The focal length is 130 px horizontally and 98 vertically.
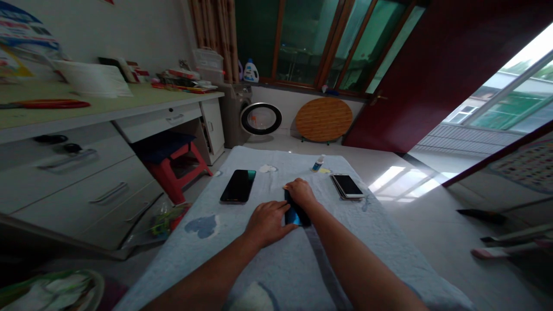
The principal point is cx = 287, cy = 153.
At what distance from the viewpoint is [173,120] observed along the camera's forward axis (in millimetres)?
673

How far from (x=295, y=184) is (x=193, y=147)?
33.37 inches

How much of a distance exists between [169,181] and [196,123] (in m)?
0.527

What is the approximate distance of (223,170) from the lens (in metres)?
0.524

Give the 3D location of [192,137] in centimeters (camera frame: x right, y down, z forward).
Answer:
(-61.7, -13.8, 87.0)

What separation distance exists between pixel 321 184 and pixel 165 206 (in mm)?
823

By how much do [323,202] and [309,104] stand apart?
1749 mm

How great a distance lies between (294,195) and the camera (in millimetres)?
389

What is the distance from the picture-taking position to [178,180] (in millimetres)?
853

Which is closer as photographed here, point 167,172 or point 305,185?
point 305,185

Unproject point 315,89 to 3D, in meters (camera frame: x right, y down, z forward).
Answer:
(0.381, -1.188, 1.868)

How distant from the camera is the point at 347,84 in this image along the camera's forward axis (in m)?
1.990

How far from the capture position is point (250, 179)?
1.488 ft

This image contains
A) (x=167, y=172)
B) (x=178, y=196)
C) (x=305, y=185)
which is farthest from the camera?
(x=178, y=196)

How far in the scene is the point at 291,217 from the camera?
1.244 feet

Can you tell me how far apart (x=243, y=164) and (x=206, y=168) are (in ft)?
2.334

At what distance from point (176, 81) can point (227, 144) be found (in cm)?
82.6

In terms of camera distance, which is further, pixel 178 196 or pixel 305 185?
pixel 178 196

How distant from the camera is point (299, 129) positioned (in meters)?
1.981

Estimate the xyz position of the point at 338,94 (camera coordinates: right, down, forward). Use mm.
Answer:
(740, -1163, 1984)

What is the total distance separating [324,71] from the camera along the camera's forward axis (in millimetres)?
1679

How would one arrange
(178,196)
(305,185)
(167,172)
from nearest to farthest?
(305,185) → (167,172) → (178,196)
